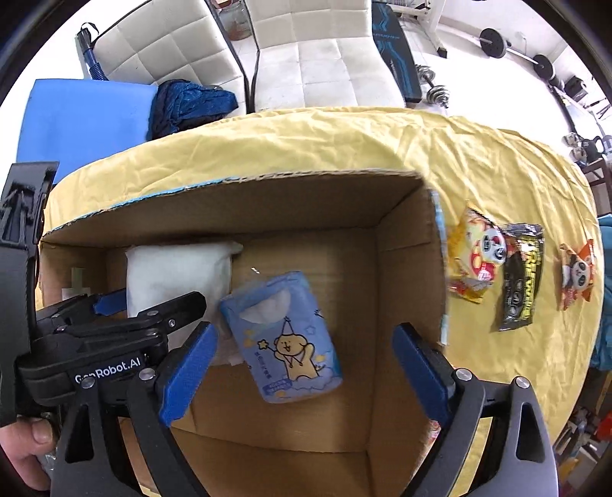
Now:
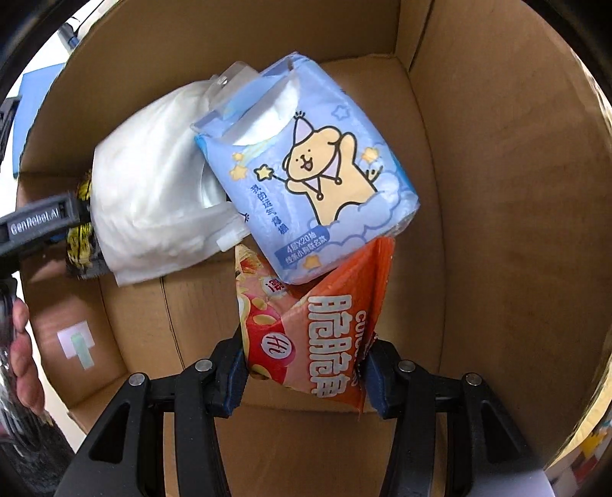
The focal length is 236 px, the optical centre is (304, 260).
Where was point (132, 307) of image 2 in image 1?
hidden
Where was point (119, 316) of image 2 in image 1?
hidden
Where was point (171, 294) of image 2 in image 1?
hidden
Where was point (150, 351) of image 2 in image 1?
hidden
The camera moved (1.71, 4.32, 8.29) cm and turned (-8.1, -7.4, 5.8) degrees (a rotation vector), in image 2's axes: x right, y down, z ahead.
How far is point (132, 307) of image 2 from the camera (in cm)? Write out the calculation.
In image 1: hidden, so can't triangulate
Depth: about 15.8 cm
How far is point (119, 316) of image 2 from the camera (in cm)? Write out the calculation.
In image 1: hidden, so can't triangulate
Depth: about 16.6 cm
